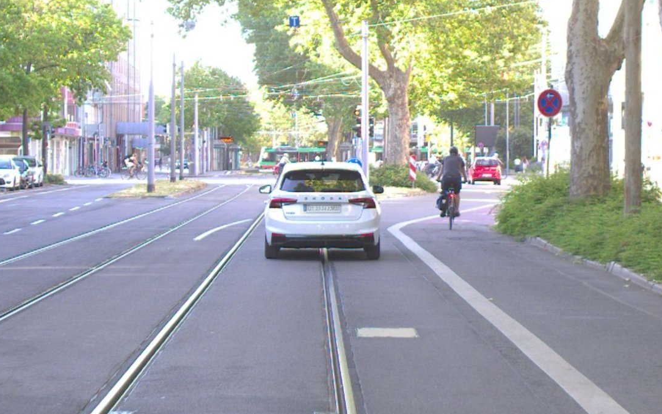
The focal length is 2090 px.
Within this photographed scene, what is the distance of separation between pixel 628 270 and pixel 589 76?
1096 cm

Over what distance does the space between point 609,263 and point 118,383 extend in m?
16.6

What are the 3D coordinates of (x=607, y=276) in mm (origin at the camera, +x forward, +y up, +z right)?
(26192, -867, 3463)

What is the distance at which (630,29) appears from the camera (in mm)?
38201

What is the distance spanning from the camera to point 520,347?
1658 cm

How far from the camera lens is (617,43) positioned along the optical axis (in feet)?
124

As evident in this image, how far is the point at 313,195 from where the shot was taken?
29920 millimetres

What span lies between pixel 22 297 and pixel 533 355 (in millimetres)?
7433

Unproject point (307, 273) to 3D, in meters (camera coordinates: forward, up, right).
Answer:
(26.39, -0.83, -0.29)

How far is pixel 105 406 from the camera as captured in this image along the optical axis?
12535mm

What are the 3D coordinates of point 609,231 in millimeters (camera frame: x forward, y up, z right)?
(31225, -365, 4159)

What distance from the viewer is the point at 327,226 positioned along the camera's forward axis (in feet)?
97.9

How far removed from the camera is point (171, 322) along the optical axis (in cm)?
1857

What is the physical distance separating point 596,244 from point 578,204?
5.60m

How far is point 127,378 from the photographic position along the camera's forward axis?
13976mm

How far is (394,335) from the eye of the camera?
17.5 m
